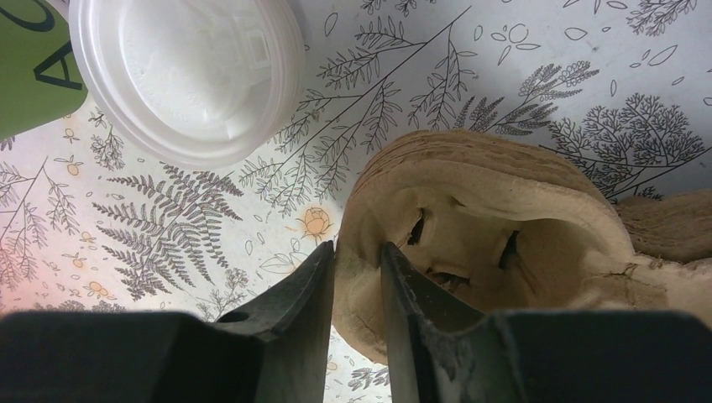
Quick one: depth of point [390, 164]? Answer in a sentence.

The z-distance from the camera to point [390, 164] is 0.137 metres.

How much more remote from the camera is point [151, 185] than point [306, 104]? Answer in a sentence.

From the viewpoint, point [151, 185] is farther than point [306, 104] by approximately 0.044 metres.

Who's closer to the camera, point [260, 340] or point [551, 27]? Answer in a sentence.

In the comparison between point [260, 340] and point [551, 27], the closer to the camera is point [260, 340].

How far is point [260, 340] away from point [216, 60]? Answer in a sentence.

Taking depth into account, point [260, 340] and point [216, 60] are 0.145 metres apart.

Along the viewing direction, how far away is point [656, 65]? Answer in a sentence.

Point [656, 65] is at a depth of 0.161 metres.

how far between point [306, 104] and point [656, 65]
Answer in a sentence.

A straight line from point [306, 104] to point [656, 65] would be 0.166 metres long.

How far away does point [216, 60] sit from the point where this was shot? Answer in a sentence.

From the viewpoint of this photo, point [216, 60] is 0.155 metres away.

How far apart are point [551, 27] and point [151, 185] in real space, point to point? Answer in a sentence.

As the crow flies, point [551, 27] to point [151, 185] is 0.248 metres.

